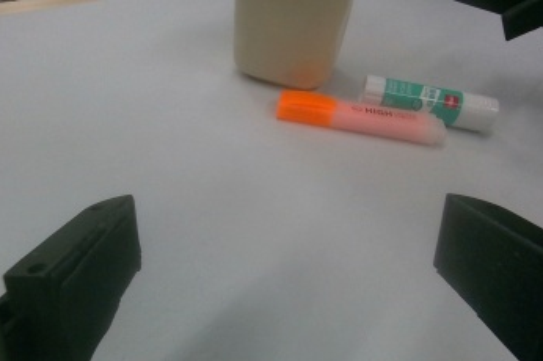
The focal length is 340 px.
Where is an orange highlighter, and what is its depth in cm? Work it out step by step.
Pixel: (308, 107)
Edges: (278, 102), (445, 131)
Size in pixels = √((445 − 278)² + (131 − 102)²) = 169 px
Physical size ≈ 11.9 cm
Depth = focal length × physical size ÷ size in pixels = 340 × 11.9 ÷ 169 = 23.9 cm
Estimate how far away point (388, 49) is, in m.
0.36
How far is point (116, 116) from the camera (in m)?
0.23
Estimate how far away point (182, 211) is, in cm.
18.4
